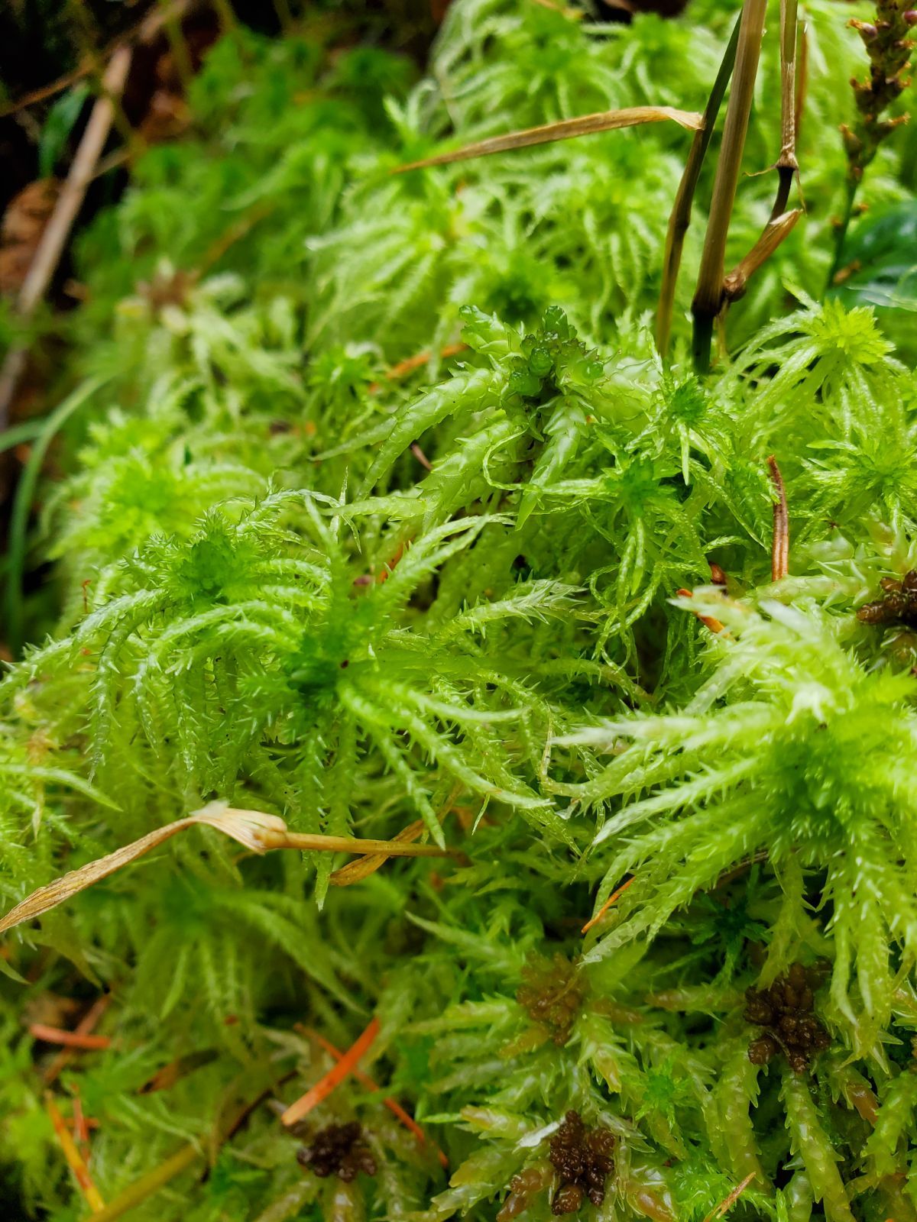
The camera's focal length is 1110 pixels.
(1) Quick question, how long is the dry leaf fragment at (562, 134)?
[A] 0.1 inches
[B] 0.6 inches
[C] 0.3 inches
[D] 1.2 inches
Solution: D
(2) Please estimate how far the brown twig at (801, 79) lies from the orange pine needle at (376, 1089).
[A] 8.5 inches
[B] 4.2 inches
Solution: B
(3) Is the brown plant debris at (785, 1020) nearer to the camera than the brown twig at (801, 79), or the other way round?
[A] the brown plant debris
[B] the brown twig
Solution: A
